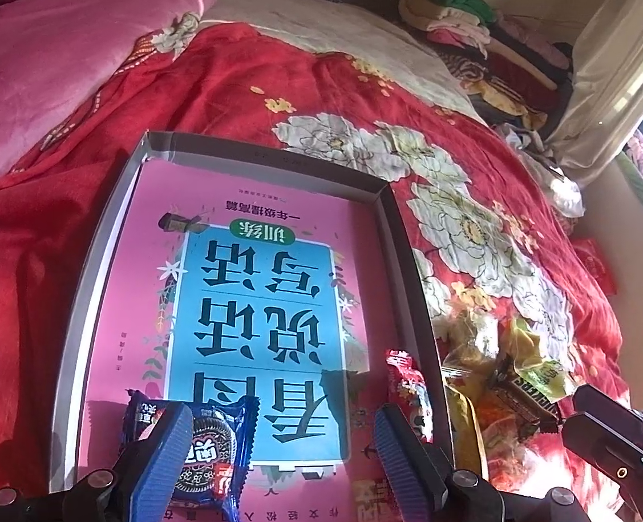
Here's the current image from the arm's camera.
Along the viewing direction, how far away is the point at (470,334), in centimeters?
25.5 cm.

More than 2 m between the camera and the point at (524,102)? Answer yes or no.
No.

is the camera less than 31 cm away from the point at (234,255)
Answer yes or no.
Yes.

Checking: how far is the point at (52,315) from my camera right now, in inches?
6.8 in.

